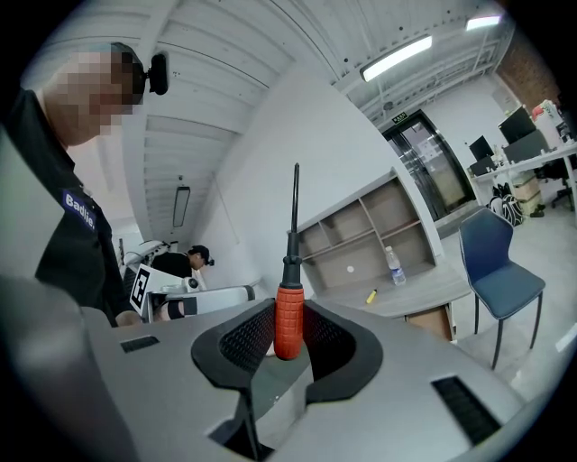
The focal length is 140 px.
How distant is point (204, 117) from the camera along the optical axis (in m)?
1.113

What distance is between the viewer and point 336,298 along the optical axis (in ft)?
2.817

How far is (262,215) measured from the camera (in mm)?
1442

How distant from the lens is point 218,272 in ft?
8.203

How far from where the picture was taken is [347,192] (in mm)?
888

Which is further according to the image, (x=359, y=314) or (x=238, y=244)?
(x=238, y=244)

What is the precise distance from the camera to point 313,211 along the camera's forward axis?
3.529ft

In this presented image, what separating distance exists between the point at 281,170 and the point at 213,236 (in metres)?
1.904

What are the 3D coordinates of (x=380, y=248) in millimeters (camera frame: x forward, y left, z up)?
(815, -627, -112)

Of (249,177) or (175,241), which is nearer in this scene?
(249,177)

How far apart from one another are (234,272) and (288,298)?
2.220 m

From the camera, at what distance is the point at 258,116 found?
50.21 inches

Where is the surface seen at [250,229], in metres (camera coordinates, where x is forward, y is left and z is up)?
(1.615, 0.460, 0.028)

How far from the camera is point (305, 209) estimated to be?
3.675ft

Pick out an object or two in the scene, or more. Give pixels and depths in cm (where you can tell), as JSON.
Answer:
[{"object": "screwdriver", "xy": [287, 322], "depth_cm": 9.6}, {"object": "drawer", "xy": [431, 322]}]

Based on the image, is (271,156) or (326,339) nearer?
(326,339)

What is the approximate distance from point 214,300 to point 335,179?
100.9 centimetres

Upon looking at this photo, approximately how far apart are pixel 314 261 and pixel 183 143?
2082 millimetres
